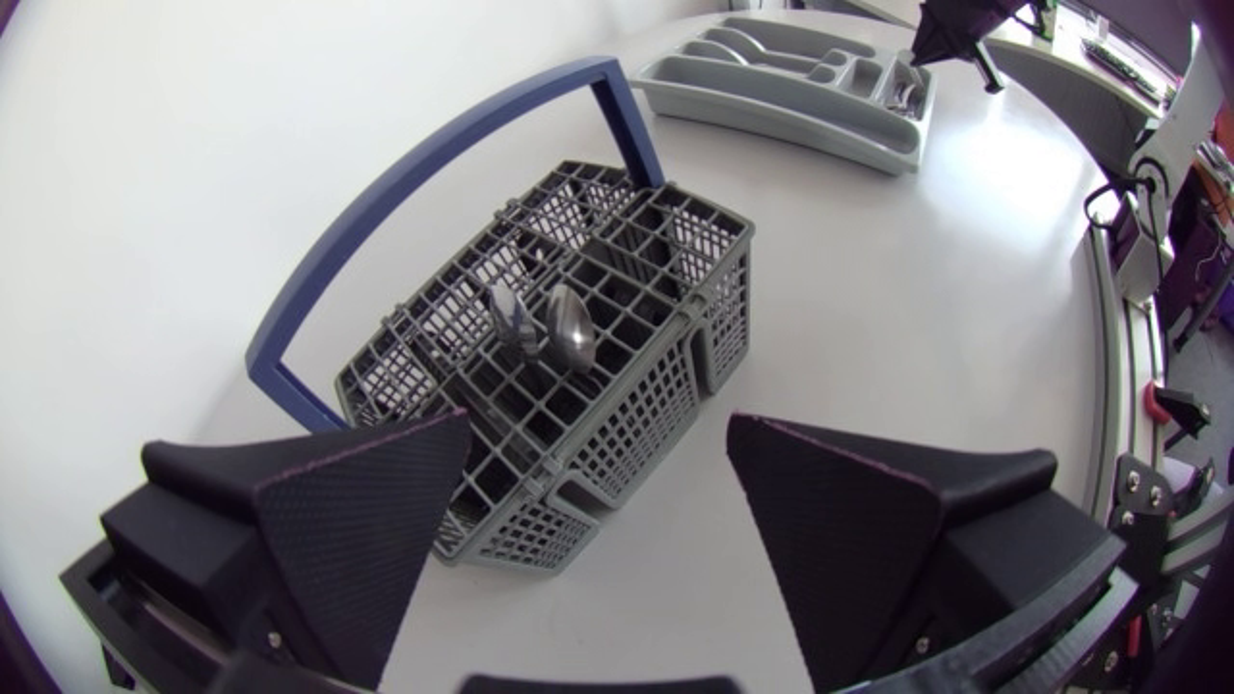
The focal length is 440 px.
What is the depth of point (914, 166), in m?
0.317
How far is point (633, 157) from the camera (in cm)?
23.2
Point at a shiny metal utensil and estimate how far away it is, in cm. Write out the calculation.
Location: (571, 330)
Edges: (559, 284), (581, 372)
Apparent span = sqrt((581 - 559)**2 + (372 - 284)**2) = 91 px
Physical span ~ 3.9 cm
Depth = focal length * physical span / apparent span = 440 * 3.9 / 91 = 18.9 cm
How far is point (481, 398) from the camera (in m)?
0.194
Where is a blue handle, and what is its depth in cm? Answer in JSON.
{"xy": [592, 70], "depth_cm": 18.1}
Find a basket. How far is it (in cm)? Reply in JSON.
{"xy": [606, 232], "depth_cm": 23.7}
